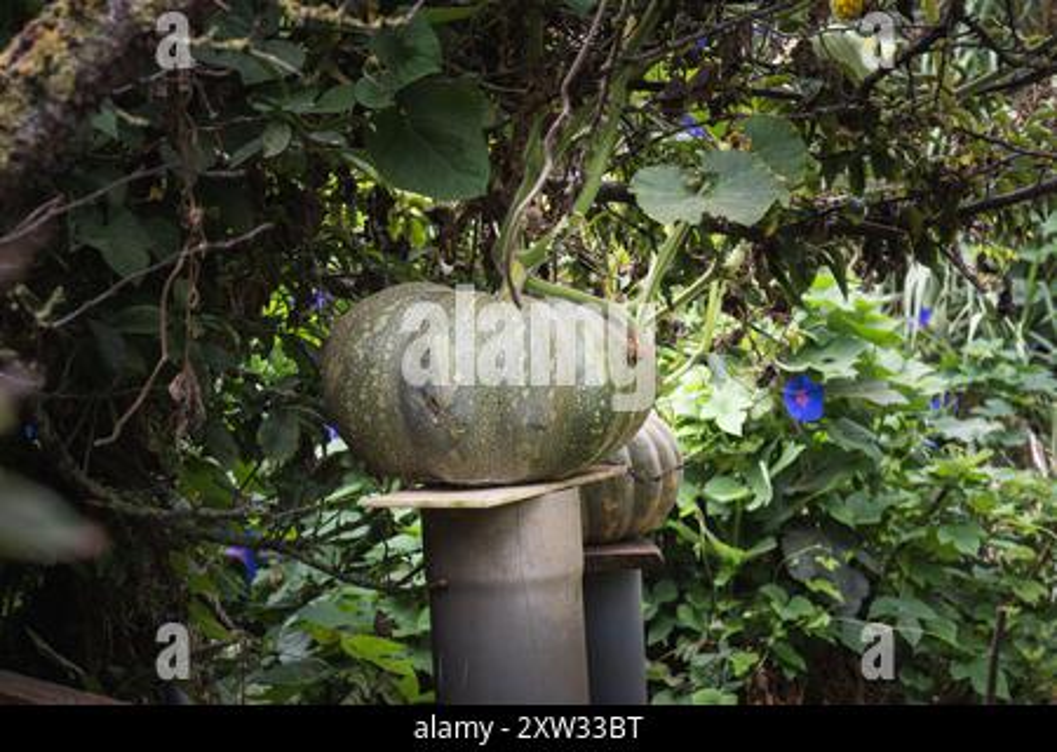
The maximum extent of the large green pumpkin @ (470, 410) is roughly 0.34 meters.
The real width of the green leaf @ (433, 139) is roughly 0.13 meters.
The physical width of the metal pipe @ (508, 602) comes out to 0.16 meters.
